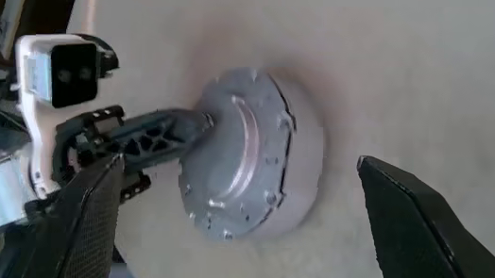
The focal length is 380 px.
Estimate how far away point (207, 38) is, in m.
0.311
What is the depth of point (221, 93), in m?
0.218
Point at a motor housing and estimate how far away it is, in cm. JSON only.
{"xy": [300, 158], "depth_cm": 17.9}
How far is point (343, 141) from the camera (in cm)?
18.7
